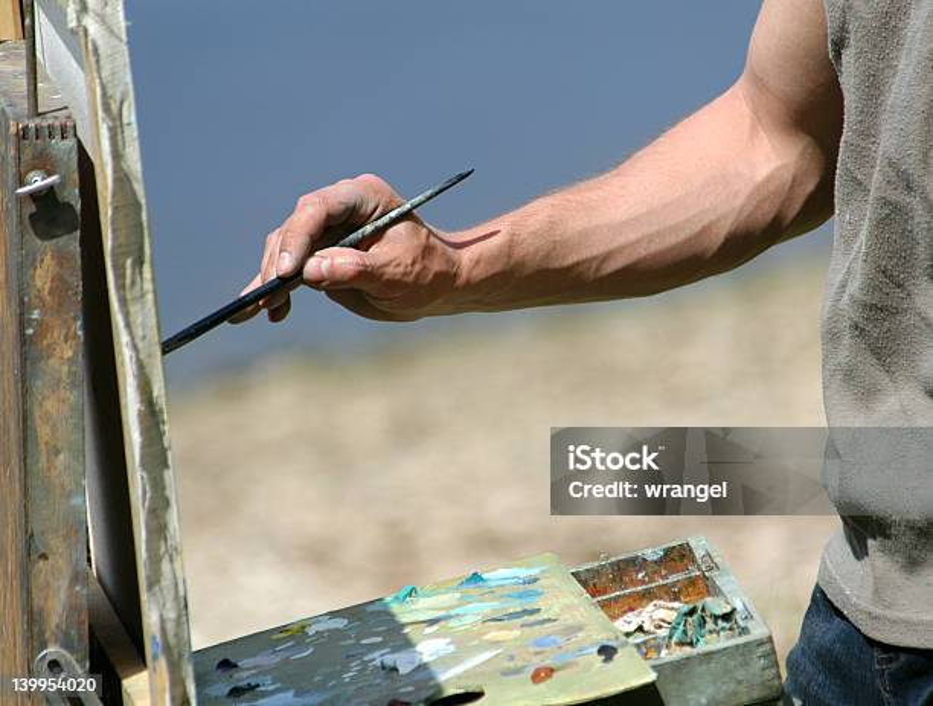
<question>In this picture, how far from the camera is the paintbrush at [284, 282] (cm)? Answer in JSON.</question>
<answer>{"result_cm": 164.9}</answer>
